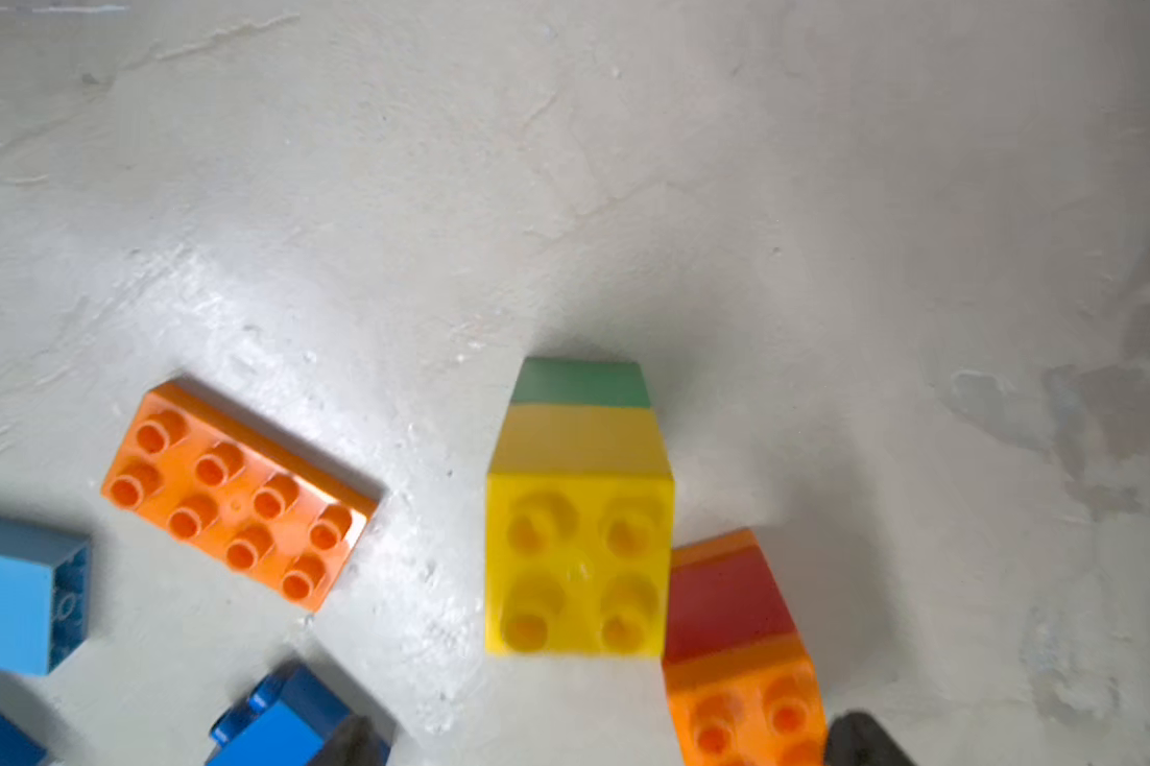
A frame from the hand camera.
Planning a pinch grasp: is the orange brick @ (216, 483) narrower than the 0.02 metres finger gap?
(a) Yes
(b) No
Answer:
b
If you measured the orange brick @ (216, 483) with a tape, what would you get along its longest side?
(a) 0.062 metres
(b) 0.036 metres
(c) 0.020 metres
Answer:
a
